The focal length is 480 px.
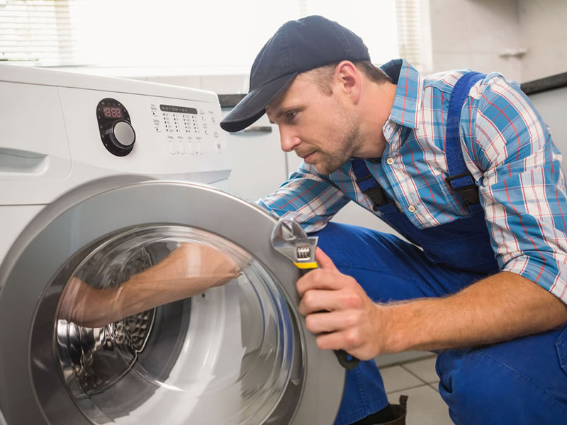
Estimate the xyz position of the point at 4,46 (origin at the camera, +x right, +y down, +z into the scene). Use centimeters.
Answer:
(-105, -62, 178)

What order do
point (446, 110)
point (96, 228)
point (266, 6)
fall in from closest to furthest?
point (96, 228)
point (446, 110)
point (266, 6)

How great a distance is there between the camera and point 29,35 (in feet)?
5.91

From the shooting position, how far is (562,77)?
1.41m

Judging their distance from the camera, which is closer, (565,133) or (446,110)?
(446,110)

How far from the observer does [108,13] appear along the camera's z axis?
186 cm

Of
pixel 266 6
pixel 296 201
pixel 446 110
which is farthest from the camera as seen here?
pixel 266 6

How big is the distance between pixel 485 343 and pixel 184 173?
1.78 ft

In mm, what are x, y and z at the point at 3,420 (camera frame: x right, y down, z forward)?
(-324, 241, 551)

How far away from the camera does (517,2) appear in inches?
89.0

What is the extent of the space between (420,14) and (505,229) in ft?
5.76

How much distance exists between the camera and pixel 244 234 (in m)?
0.57

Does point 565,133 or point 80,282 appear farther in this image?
point 565,133

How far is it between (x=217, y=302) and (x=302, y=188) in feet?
1.34

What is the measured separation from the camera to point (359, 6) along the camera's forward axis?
2195 millimetres

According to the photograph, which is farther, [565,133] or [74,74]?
[565,133]

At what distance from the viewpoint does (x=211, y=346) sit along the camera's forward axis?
2.52 feet

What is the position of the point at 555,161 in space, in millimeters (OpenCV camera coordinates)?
(427, -81, 750)

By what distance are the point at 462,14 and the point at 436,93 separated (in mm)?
1565

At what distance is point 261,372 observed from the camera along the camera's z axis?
0.71 m

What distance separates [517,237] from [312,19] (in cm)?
55

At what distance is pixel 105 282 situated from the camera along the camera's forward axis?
67 cm

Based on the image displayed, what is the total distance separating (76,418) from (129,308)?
0.52ft
